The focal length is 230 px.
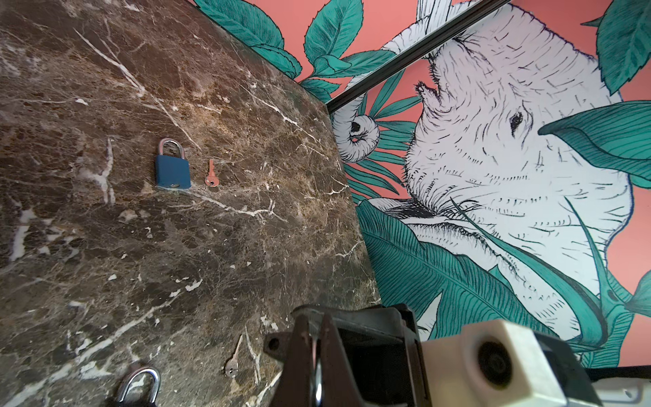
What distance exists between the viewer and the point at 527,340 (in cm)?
11.1

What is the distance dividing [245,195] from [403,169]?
55.3 centimetres

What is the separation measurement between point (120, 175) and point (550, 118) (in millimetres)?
867

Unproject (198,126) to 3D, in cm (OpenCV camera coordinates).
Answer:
(-18.7, -10.2, 35.4)

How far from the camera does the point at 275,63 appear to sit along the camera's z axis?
651 mm

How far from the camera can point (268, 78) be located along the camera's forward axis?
0.56m

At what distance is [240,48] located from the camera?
0.51 m

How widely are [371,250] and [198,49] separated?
2.297ft

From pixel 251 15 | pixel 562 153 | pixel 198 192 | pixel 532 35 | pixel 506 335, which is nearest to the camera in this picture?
pixel 506 335

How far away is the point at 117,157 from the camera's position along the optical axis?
254 millimetres

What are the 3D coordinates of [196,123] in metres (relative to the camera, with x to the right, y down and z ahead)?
(-0.189, -0.104, 0.352)

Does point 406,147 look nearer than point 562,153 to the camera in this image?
No

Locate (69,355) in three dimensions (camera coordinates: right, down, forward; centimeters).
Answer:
(-20.1, 12.0, 18.4)

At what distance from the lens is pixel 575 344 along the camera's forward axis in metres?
0.53

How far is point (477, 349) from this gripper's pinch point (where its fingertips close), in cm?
9.5

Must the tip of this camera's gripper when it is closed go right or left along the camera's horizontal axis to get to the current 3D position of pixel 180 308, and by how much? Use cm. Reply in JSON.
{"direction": "left", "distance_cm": 15.5}

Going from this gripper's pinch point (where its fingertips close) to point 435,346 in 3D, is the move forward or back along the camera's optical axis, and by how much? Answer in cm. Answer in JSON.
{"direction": "forward", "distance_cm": 6.5}

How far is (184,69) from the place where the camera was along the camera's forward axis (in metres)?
0.36

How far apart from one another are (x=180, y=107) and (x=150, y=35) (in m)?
0.10

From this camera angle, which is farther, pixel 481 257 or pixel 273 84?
pixel 481 257

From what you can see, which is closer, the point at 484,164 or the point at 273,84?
the point at 273,84

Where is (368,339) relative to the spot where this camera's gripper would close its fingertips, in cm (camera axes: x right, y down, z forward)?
(3.6, 4.2, 6.5)

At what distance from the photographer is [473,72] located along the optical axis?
661 millimetres

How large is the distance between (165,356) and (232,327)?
0.261 ft

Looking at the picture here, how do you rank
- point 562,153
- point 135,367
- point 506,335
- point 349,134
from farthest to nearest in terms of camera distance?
1. point 349,134
2. point 562,153
3. point 135,367
4. point 506,335

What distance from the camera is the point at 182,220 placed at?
11.44 inches
